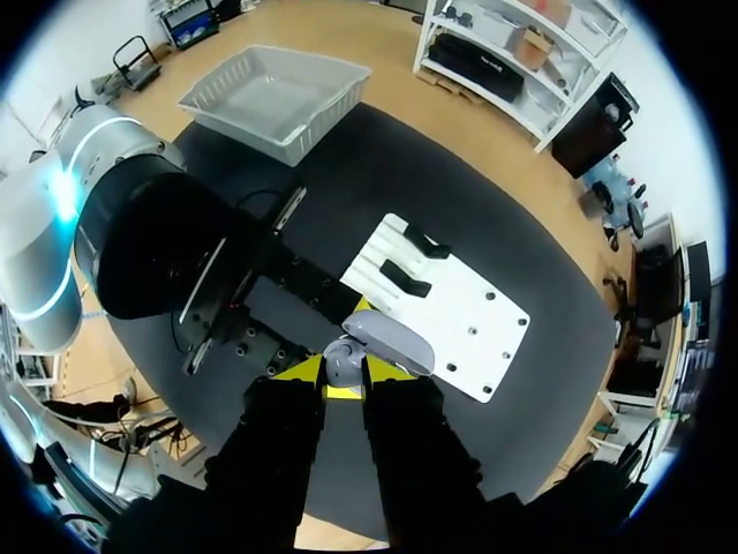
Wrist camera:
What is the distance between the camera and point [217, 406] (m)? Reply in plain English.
The depth of point [217, 406] is 0.286 metres.
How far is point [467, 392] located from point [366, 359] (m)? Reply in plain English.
Going straight from point [467, 392] to point [366, 359] covers 0.293 metres.
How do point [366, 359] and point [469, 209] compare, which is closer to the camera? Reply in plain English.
Looking at point [366, 359] and point [469, 209], what sits nearer the lens is point [366, 359].
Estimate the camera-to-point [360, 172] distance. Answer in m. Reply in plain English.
In camera coordinates, point [360, 172] has a depth of 0.371 metres.
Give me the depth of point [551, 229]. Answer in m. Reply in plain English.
The camera sees point [551, 229] at a depth of 1.196 metres.
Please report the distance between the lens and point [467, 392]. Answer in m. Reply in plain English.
The camera is separated from point [467, 392] by 0.301 metres.
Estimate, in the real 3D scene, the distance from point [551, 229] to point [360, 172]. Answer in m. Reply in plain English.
A string stretched from point [551, 229] to point [360, 172] would measure 1.536 metres.
